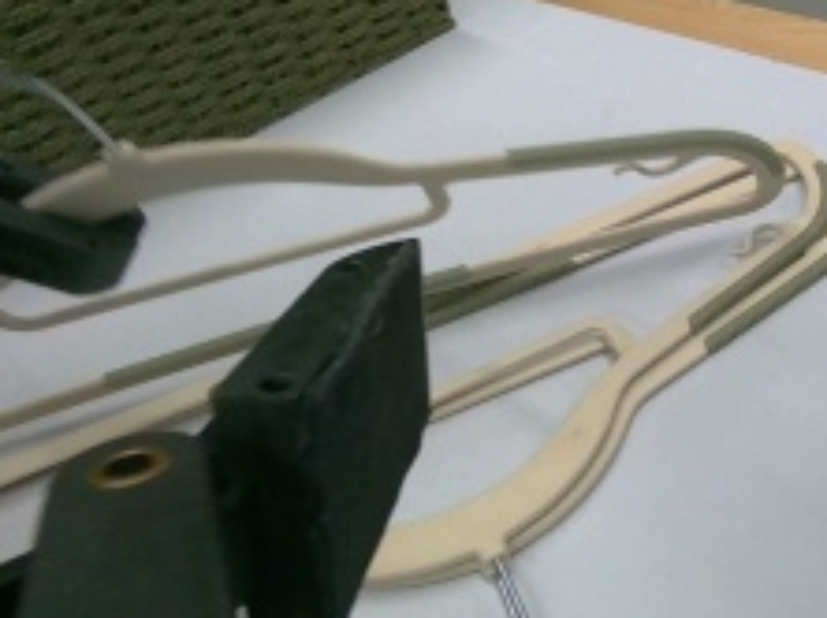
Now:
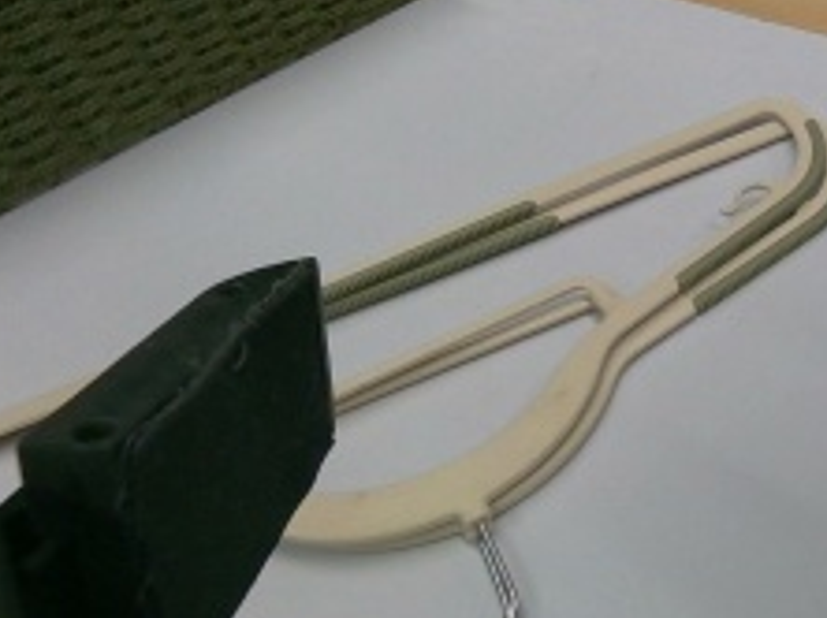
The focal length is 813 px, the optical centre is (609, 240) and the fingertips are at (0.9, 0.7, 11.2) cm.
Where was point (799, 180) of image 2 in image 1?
[808, 221]
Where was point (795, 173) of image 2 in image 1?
[805, 214]
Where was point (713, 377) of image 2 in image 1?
[724, 418]
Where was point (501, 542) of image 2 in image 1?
[519, 579]
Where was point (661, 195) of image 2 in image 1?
[675, 236]
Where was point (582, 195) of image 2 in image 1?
[600, 236]
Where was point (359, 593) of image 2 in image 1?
out of view
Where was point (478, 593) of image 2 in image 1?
out of view
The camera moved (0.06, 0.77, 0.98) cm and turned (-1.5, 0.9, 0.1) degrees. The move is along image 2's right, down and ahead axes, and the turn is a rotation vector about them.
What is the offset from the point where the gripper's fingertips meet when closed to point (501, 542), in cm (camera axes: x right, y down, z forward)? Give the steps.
In image 1: (519, 579)
Lens distortion: small
Corrected for the turn = (519, 579) rotated by (1.5, -0.9, -0.1) degrees = (508, 555)
Disparity in y = 555 - 542 = 13 px
Pixels from centre = 555 - 240 = 315 px
Depth = (focal length * move down - pixels from centre * move ahead) / disparity = (813 * 0.77 - 315 * 0.98) / 13 = (626.01 - 308.7) / 13 = 317.31 / 13 = 24.4 cm
Right of the camera = (x - centre x) * depth / focal length = (501 - 609) * 24.4 / 813 = -3.2 cm
Down from the camera = (y - centre y) * depth / focal length = (542 - 240) * 24.4 / 813 = 9.1 cm
Offset = (right, down, depth) - fingertips = (-3.2, 9.1, 24.4) - (0.9, 0.7, 11.2) = (-4.1, 8.4, 13.2) cm
Would the fingertips close on that exact spot? no
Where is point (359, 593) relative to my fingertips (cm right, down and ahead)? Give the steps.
In image 1: out of view, so can't triangulate
Depth by eye ~ 23.1 cm
Right of the camera = (x - centre x) * depth / focal length = (359 - 609) * 23.1 / 813 = -7.1 cm
Down from the camera = (y - centre y) * depth / focal length = (593 - 240) * 23.1 / 813 = 10.0 cm
Offset = (right, down, depth) - fingertips = (-7.1, 10.0, 23.1) - (0.9, 0.7, 11.2) = (-8.0, 9.3, 11.9) cm
Would the fingertips close on that exact spot? no
